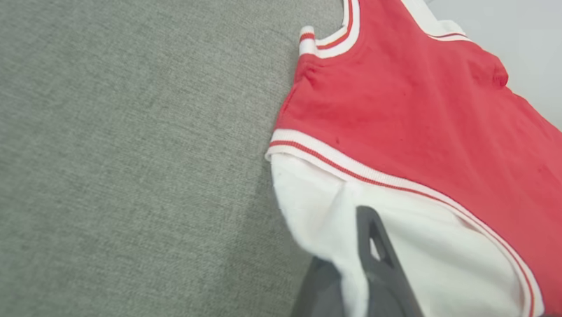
whether the point at x=374, y=34 is farther from the viewer than the point at x=0, y=41
[A] No
[B] Yes
Answer: B
Is the gap between the camera and the point at x=304, y=180 smaller than 62 millimetres?
[A] Yes
[B] No
Answer: B
The point at x=374, y=34 is how far from the point at x=0, y=41?
[A] 224 millimetres
[B] 102 millimetres
Answer: A
From this vantage point, how far off is the point at x=425, y=116?
[A] 456 millimetres
[B] 315 millimetres
[C] 661 millimetres
[D] 218 millimetres
Answer: D
In terms of distance from the camera, does the point at x=135, y=76 exceed the point at x=208, y=257?
[A] No
[B] Yes
Answer: B
Range to the point at x=536, y=210?
[A] 422 millimetres
[B] 223 millimetres
[C] 799 millimetres
Answer: B
